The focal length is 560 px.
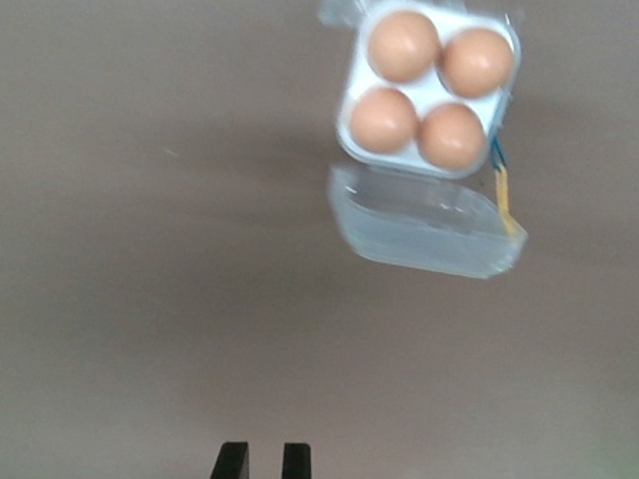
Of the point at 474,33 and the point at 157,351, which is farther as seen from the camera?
the point at 157,351

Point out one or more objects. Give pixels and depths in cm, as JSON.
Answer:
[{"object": "lid", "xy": [425, 225], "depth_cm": 42.5}, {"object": "eggs", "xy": [405, 43], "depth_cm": 32.8}, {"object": "box", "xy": [344, 115], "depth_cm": 37.5}]

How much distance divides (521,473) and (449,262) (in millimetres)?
263

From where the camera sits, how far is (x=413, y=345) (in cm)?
48.3

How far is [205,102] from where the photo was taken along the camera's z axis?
384mm

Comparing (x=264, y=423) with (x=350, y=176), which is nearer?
(x=350, y=176)

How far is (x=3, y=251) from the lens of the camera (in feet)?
1.359

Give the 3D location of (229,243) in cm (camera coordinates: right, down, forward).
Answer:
(-7.0, 0.4, 43.0)

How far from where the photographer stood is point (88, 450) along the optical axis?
499 mm

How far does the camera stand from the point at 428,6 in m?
0.370

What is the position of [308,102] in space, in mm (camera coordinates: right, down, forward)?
(-8, -94, 392)

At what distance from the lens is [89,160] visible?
15.48 inches

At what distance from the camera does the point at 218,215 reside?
0.419 meters

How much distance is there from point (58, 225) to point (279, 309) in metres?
0.183

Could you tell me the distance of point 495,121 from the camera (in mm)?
388

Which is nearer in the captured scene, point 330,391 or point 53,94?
point 53,94

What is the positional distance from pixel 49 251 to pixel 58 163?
0.234 ft

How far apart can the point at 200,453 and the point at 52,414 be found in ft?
0.451
